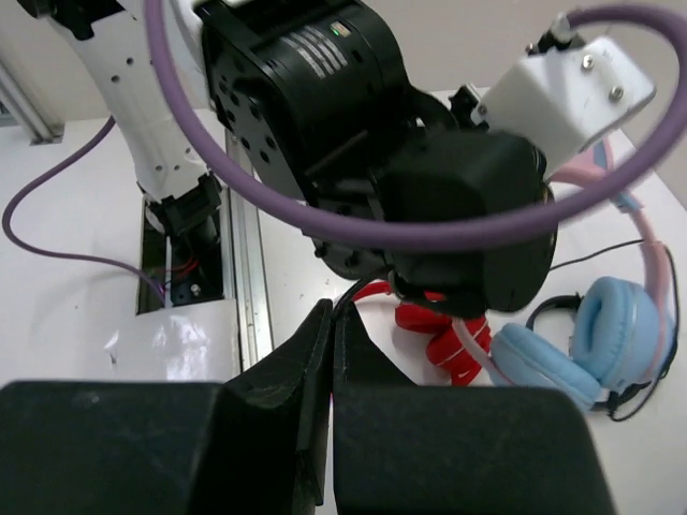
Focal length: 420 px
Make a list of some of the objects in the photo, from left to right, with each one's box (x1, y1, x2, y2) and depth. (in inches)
1. red headphones: [354, 281, 492, 386], 18.7 in
2. blue and pink headphones: [454, 162, 675, 411], 11.9 in

